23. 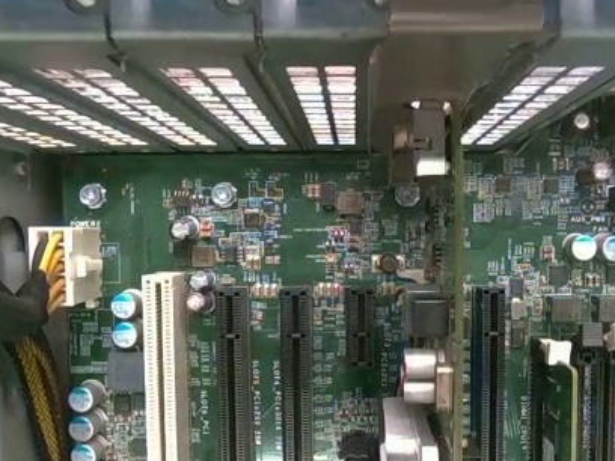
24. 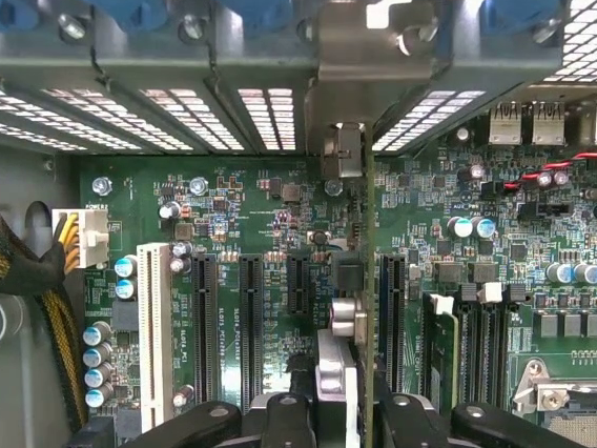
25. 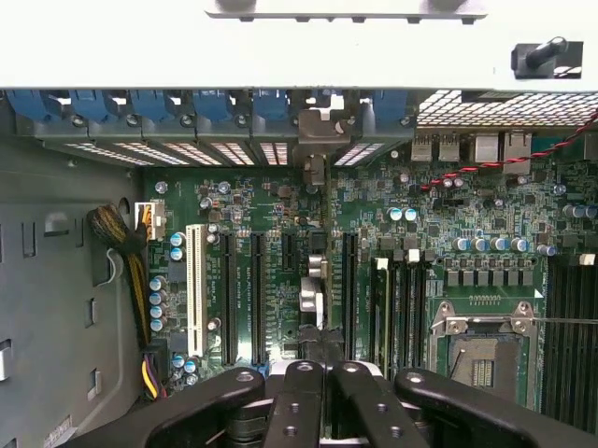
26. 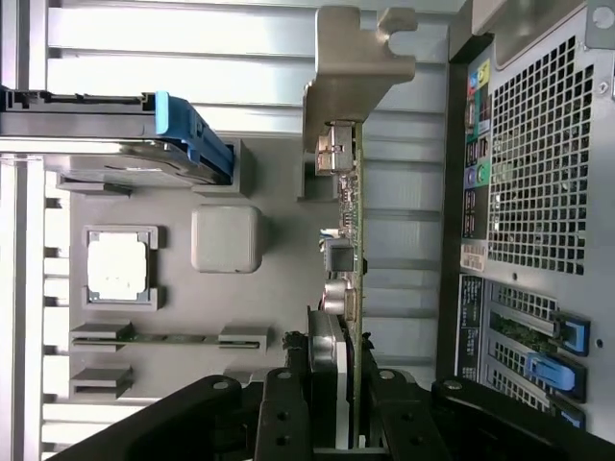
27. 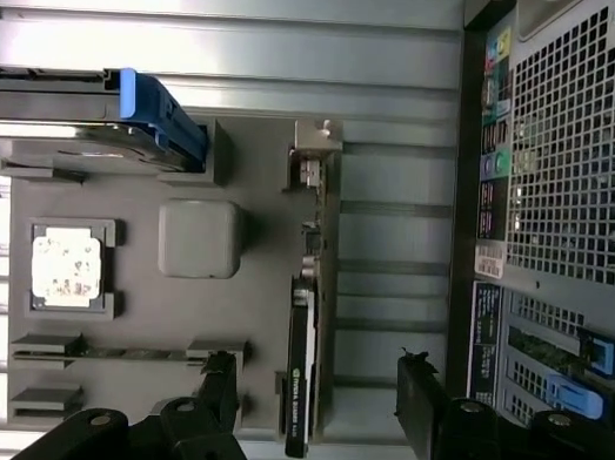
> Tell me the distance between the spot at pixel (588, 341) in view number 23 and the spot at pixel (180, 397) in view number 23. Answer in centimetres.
12.6 cm
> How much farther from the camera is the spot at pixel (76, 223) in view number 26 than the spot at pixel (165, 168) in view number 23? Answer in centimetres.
9.9 cm
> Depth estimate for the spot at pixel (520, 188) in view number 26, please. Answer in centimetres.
21.5 cm
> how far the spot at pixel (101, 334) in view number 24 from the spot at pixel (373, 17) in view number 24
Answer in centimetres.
16.6 cm
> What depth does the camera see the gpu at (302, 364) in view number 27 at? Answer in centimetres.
23.4 cm
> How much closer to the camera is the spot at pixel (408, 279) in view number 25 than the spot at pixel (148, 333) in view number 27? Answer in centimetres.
5.7 cm
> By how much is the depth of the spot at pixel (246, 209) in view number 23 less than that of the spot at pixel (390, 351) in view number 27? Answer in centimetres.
12.5 cm
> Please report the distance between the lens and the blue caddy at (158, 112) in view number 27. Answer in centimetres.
15.8 cm
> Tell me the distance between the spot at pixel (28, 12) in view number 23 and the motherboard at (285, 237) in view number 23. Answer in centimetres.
11.5 cm
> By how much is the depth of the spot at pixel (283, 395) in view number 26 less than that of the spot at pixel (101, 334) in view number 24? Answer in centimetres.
8.3 cm
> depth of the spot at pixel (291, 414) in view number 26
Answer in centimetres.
8.5 cm
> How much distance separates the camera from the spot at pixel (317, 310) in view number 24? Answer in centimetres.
18.3 cm
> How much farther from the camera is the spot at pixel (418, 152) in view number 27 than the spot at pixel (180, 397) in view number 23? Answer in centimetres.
12.7 cm
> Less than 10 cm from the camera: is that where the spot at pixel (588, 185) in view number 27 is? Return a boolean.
false
